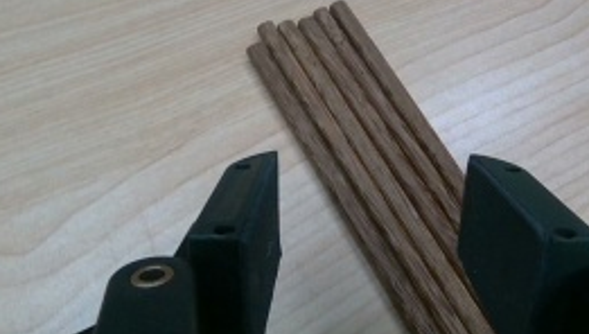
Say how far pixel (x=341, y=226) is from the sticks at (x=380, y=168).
2.4cm

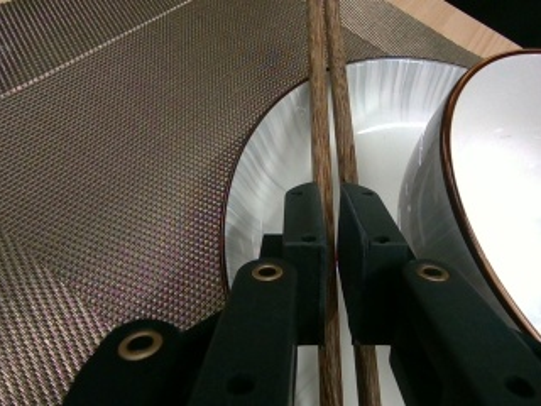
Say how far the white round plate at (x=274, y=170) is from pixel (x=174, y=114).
6.2cm

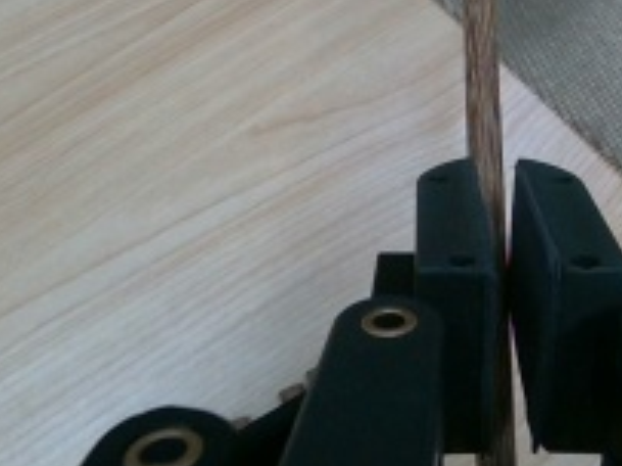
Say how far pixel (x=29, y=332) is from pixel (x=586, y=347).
14.6cm

